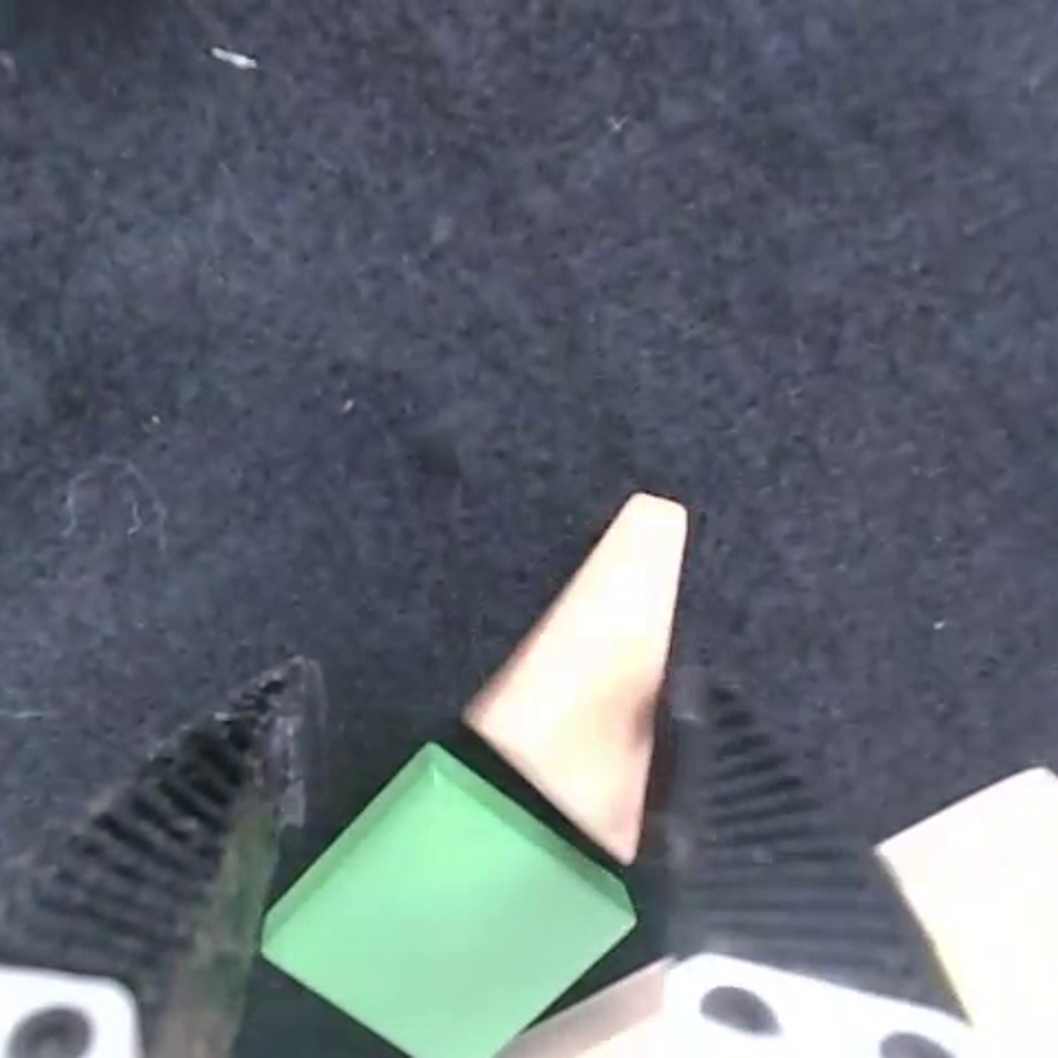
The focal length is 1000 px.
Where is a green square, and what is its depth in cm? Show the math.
Position in the image: (444, 893)
Edge pixels: (347, 829), (541, 1012)
Size in pixels = sqrt((541 - 347)**2 + (1012 - 829)**2) = 267 px
Physical size ~ 3.4 cm
Distance from the camera = focal length * physical size / size in pixels = 1000 * 3.4 / 267 = 12.7 cm
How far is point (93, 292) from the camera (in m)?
0.12
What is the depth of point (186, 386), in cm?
12.3
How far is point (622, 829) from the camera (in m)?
0.13
